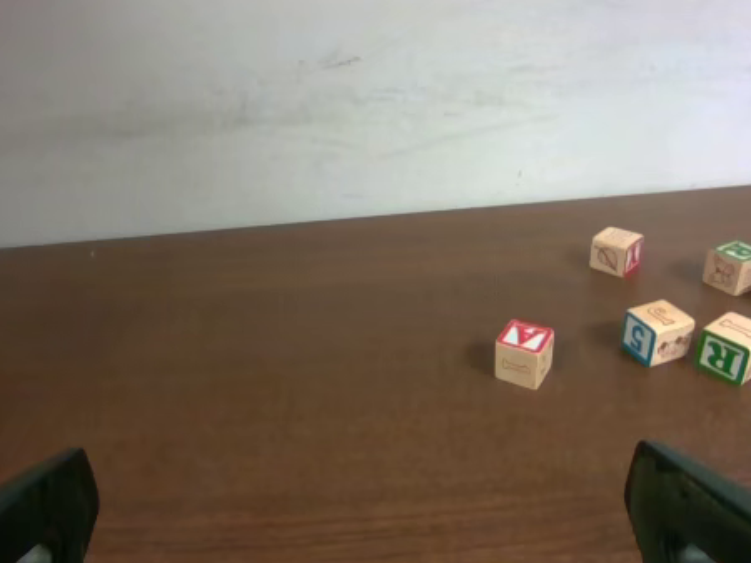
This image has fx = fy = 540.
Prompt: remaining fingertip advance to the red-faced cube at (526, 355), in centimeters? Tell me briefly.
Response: 21.9 cm in the pointing direction.

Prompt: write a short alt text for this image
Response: wooden alphabet blocks scattered on a dark brown tabletop in front of a pale wall.

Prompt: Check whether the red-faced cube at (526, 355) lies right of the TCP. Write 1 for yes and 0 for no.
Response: 1

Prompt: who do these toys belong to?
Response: can't tell from the photo

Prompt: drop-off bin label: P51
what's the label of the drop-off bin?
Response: the drop-off bin is labelled P51.

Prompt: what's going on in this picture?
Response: several wooden toy blocks with letters, a number and pictures on them sit on the right side of a dark brown table, with a pale wall behind and dark gripper fingers at the bottom corners.

